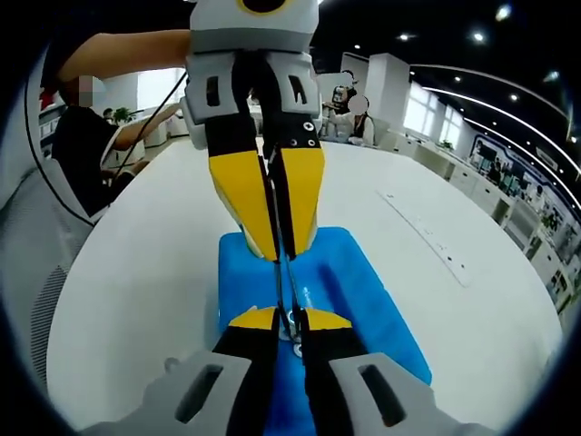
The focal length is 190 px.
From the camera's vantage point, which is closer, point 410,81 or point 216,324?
point 216,324

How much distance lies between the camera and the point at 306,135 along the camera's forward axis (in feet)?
0.277

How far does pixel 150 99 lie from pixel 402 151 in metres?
5.451

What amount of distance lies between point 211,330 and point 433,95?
6408mm

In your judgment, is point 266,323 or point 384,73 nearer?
point 266,323

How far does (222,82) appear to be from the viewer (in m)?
0.076

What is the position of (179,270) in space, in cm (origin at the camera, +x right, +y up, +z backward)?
(-12.3, -5.2, -17.8)

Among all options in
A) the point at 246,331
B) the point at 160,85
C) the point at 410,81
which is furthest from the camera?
the point at 410,81

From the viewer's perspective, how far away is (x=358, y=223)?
292 millimetres

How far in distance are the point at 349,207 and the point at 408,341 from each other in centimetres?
25.7

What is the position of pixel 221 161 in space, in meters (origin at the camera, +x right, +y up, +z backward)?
(-0.029, 0.025, -0.071)

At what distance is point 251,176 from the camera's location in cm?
7.4

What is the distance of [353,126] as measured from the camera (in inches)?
78.67

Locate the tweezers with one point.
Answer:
[292, 284]

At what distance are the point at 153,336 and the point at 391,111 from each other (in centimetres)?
464.8

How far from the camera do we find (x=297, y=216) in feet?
0.260

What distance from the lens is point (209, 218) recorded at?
0.257 meters

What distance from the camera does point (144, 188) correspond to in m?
0.305
